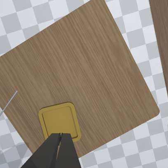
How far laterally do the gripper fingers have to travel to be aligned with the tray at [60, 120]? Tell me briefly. Probably 19 mm left.
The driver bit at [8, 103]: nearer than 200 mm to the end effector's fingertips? no
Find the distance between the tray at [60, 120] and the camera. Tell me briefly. Approximately 416 mm.
